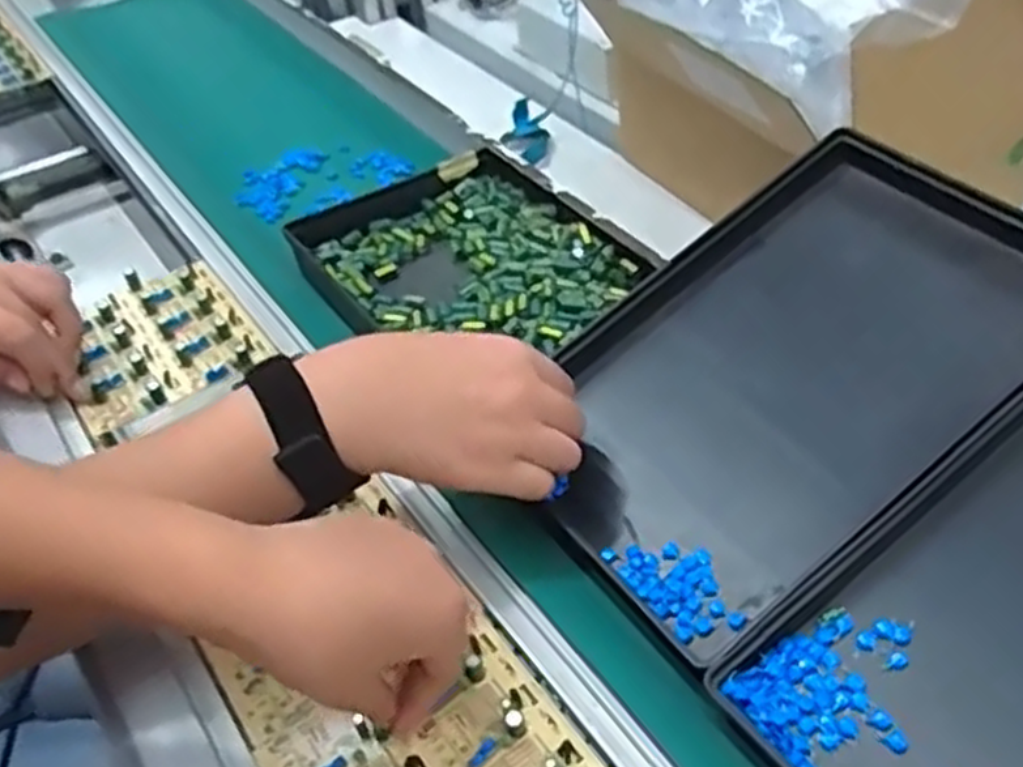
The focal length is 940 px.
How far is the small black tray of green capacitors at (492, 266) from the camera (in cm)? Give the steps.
Edge pixels: (284, 228), (654, 269)
Real size: about 24.3 cm
Size in pixels = sqrt((654 - 284)^2 + (269 - 228)^2) = 372 px
Distance = focal length * real size / size in pixels = 940 * 24.3 / 372 = 61.4 cm
